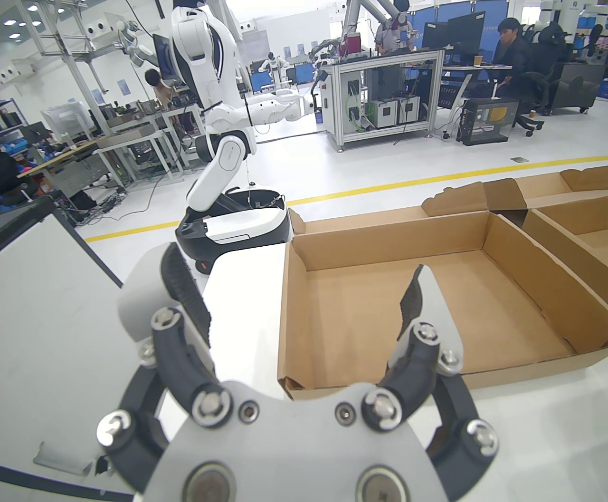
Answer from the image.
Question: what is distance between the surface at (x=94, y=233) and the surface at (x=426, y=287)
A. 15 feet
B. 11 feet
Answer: B

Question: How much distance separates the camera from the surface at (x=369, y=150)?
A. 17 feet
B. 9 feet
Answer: B

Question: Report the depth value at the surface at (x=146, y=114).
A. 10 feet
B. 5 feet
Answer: A

